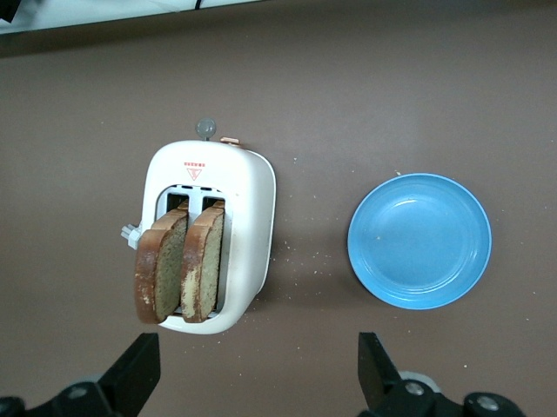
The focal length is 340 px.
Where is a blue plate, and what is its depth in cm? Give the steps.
Location: (419, 241)
Opposite edges: (347, 241), (492, 241)
Span in the image = 492 - 347 = 145 px
True span ~ 19.8 cm
Distance = focal length * true span / span in the image = 340 * 19.8 / 145 = 46.4 cm
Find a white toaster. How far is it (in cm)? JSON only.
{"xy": [251, 227], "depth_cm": 37.4}
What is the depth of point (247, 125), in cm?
51.7
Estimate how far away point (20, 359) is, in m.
0.599
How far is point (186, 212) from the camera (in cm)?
37.7
